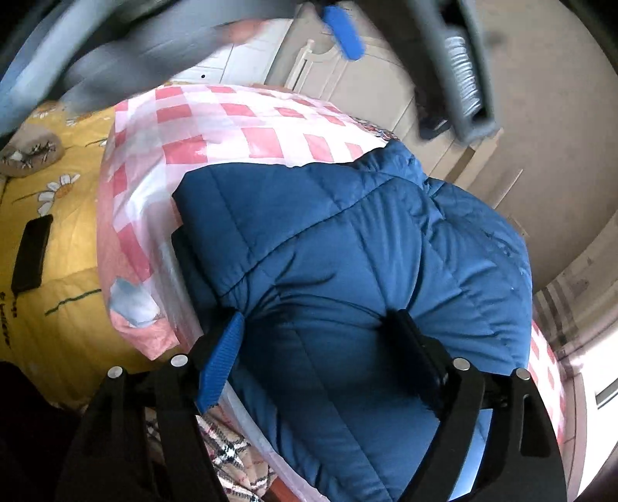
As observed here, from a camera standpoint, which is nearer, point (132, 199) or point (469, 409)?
point (469, 409)

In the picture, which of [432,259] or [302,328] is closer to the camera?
[302,328]

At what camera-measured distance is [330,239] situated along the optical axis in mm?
121

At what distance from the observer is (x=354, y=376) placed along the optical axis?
0.092 metres

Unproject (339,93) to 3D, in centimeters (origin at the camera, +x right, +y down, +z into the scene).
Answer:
(18.9, -104.1, 128.4)

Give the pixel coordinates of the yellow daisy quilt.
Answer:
(50, 294)

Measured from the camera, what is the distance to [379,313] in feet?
0.360

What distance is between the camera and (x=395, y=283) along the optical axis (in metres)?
0.118

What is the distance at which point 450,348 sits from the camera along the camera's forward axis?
0.098 m

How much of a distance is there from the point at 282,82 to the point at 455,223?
2040 millimetres

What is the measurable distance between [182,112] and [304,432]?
0.397 m

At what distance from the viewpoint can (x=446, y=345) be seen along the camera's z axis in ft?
0.325

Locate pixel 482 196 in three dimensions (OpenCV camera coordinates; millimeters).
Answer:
(841, -284, 923)

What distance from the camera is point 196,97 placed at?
320 mm

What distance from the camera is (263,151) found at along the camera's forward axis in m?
0.293

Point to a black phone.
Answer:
[32,253]

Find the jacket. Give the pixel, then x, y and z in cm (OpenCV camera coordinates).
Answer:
[348,239], at (2.0, -0.8, 12.3)

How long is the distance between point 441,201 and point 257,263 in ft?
0.663

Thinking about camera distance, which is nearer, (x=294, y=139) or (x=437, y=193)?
(x=437, y=193)

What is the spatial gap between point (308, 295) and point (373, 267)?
0.037m
